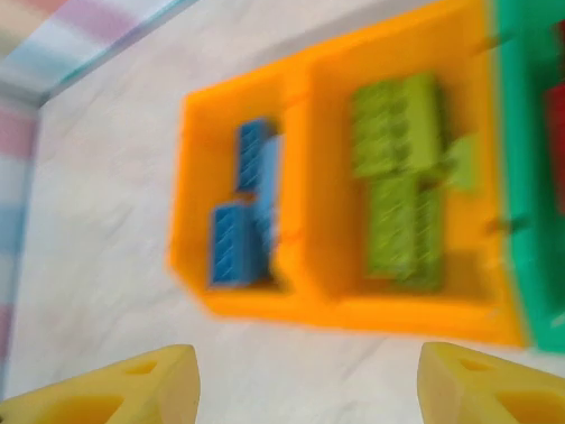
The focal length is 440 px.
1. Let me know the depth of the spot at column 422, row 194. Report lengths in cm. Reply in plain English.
In camera coordinates, the spot at column 422, row 194 has a depth of 28.1 cm.
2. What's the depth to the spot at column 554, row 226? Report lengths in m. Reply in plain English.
The camera is separated from the spot at column 554, row 226 by 0.219 m.
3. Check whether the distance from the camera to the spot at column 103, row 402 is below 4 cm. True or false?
False.
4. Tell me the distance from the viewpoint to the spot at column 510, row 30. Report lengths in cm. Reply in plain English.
From the viewpoint of this photo, the spot at column 510, row 30 is 19.8 cm away.
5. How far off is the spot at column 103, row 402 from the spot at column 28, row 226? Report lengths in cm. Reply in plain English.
The segment joining the spot at column 28, row 226 and the spot at column 103, row 402 has a length of 77.3 cm.
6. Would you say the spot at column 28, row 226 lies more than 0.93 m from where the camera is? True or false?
False.
